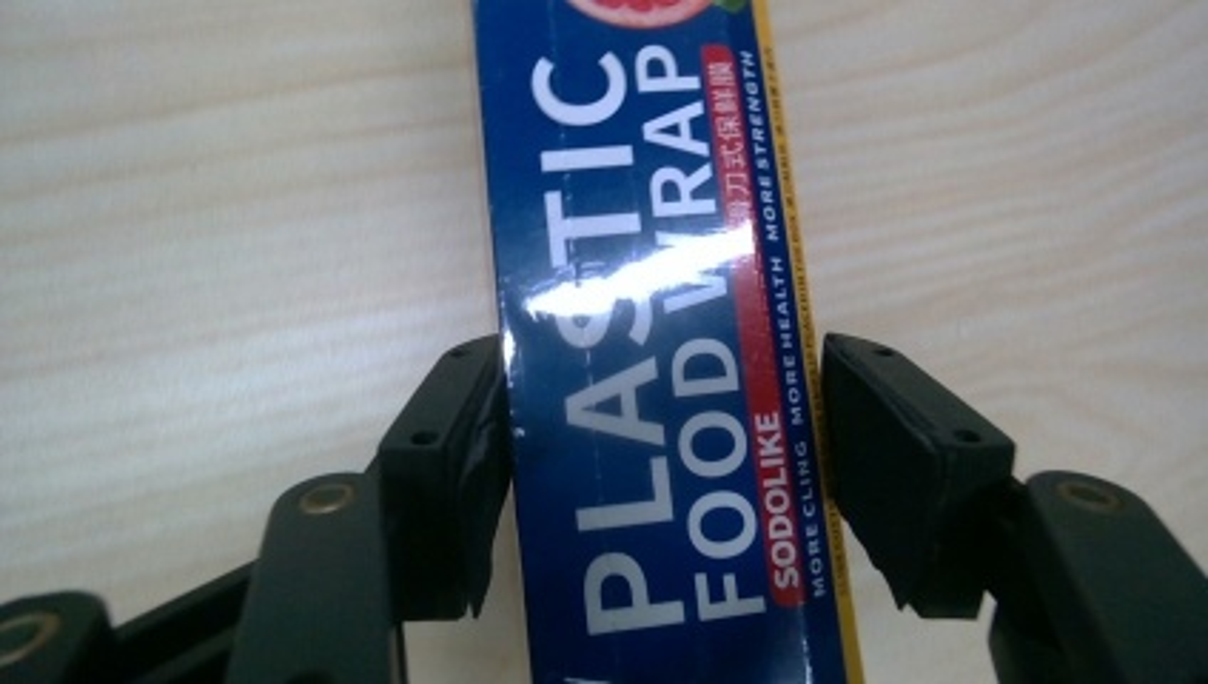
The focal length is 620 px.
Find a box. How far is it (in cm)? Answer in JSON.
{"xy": [648, 354], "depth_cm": 9.0}
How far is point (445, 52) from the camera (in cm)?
14.5
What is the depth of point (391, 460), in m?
0.071
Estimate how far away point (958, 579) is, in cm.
7.3
